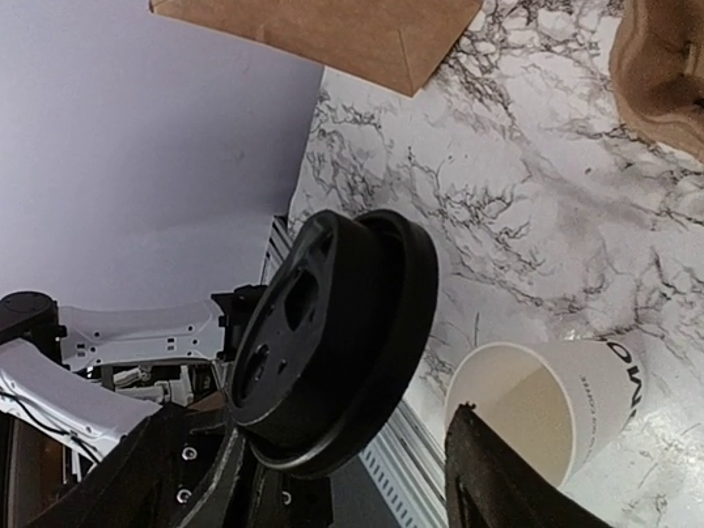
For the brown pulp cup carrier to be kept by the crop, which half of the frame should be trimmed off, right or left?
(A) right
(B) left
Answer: (B)
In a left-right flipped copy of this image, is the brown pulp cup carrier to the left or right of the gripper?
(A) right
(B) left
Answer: (B)
